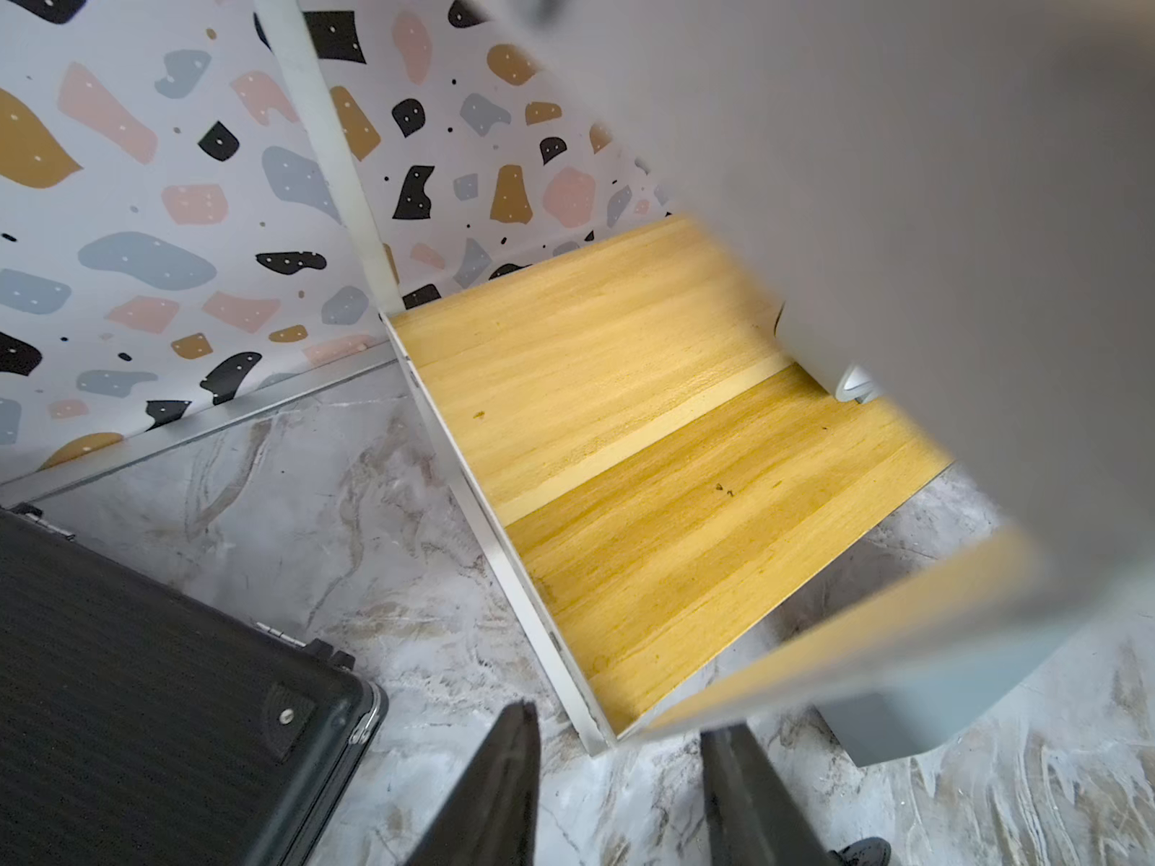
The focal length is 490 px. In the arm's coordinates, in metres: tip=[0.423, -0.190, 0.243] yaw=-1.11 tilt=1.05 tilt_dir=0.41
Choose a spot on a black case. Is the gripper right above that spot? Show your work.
Black case: at (116, 744)
Where the gripper would land: (584, 770)
Error right in the image ≈ -0.215 m
Error up in the image ≈ 0.007 m
Image right, in the arm's axes = (cos(yaw), sin(yaw)) = (cos(-1.11), sin(-1.11)) = (0.445, -0.896)
Image up, in the arm's axes = (-sin(yaw), cos(yaw)) = (0.896, 0.445)
Move = error right × image right + error up × image up = -0.215 × (0.445, -0.896) + 0.007 × (0.896, 0.445) = (-0.089, 0.196) m
Target = tip + move = (0.423, -0.190) + (-0.089, 0.196) = (0.334, 0.006) m
Distance to move = √((-0.089)² + 0.196²) = 0.215 m
Lined up (within 0.02 m)? 0.215 ≥ 0.02, so no
